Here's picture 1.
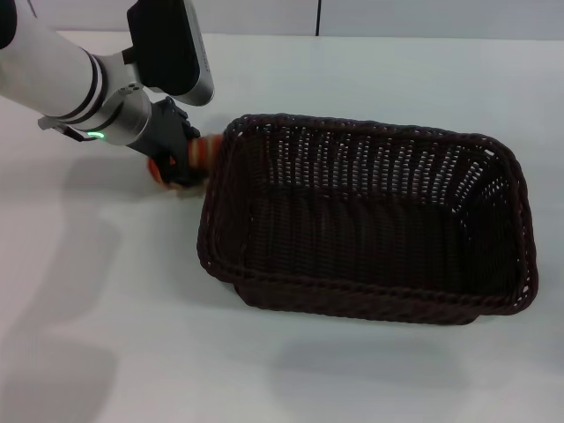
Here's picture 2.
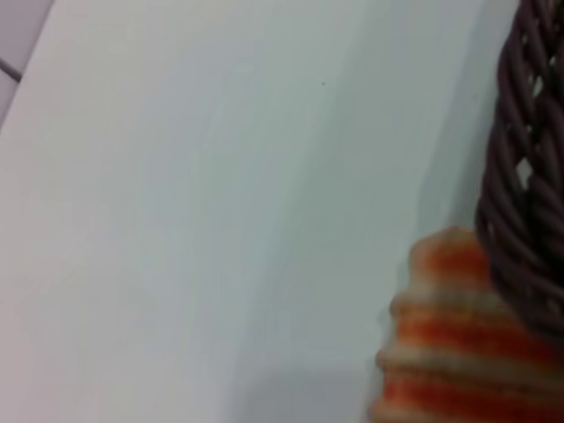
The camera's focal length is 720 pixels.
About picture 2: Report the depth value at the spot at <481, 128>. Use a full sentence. The camera depth at the spot at <481, 128> is 0.24 meters.
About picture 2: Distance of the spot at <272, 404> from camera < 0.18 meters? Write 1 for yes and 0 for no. 0
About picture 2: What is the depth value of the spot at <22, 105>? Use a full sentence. From where the picture was taken, the spot at <22, 105> is about 0.33 meters away.
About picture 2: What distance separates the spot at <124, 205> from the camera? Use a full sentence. Measured from the camera, the spot at <124, 205> is 0.29 meters away.
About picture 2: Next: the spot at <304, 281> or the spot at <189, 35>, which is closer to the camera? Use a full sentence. Of the spot at <189, 35> and the spot at <304, 281>, the one nearer the lens is the spot at <304, 281>.
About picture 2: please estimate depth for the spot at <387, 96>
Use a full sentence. The camera depth at the spot at <387, 96> is 0.26 meters.
